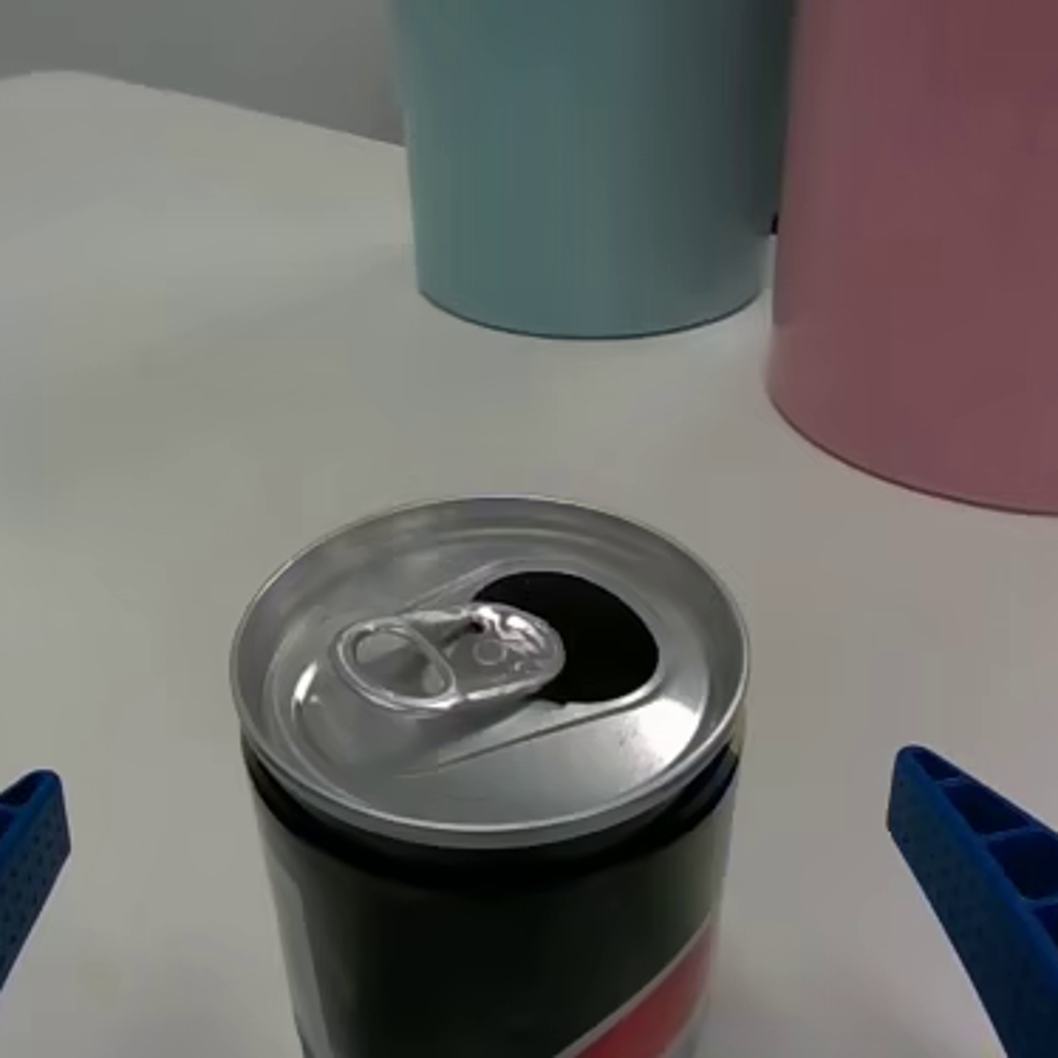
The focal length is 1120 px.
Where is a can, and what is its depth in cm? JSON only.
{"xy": [493, 923], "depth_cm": 9.8}
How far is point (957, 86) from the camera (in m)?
0.27
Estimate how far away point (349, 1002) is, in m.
0.11
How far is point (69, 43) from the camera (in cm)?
123.7
